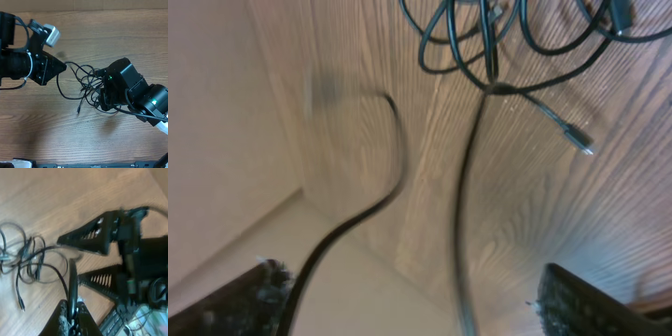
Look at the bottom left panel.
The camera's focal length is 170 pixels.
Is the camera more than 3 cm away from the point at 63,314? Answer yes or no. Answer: yes
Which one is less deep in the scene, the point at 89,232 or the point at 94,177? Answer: the point at 89,232
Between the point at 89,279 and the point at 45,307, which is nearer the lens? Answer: the point at 89,279
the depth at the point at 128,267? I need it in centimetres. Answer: about 20.4 cm
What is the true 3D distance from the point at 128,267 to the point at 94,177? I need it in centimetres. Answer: about 56.5 cm
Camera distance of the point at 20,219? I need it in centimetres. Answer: about 48.5 cm
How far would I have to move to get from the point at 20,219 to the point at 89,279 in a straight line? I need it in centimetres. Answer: about 31.3 cm
